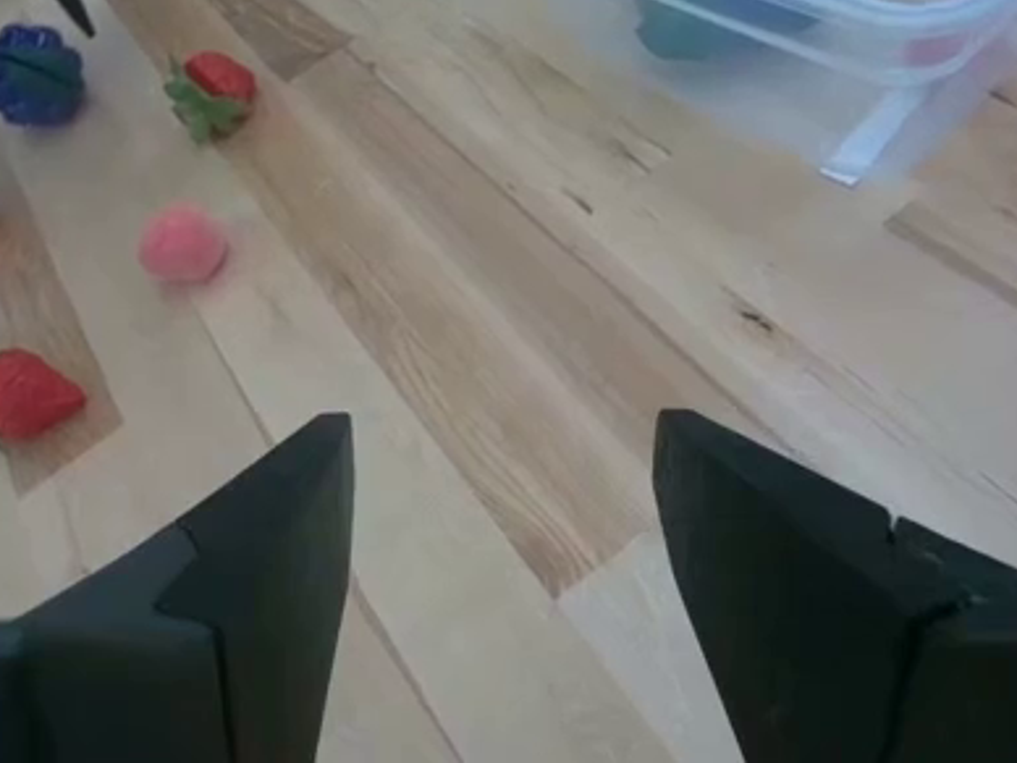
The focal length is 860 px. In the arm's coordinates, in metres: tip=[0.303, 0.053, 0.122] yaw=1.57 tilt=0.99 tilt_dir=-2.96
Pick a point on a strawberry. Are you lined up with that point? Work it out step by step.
Strawberry: at (11, 394)
Going straight down, the gripper lands at: (614, 665)
Gap right in the picture ≈ -0.201 m
Gap up in the picture ≈ 0.098 m
Picture right, in the arm's axes = (cos(yaw), sin(yaw)) = (cos(1.57), sin(1.57)) = (0.001, 1.000)
Picture up, in the arm's axes = (-sin(yaw), cos(yaw)) = (-1.000, 0.001)
Move = gap right × picture right + gap up × picture up = -0.201 × (0.001, 1.000) + 0.098 × (-1.000, 0.001) = (-0.098, -0.201) m
New position = tip + move = (0.303, 0.053) + (-0.098, -0.201) = (0.205, -0.148) m
Distance to move = √((-0.098)² + (-0.201)²) = 0.224 m
Lined up (within 0.02 m)? 0.224 ≥ 0.02, so no
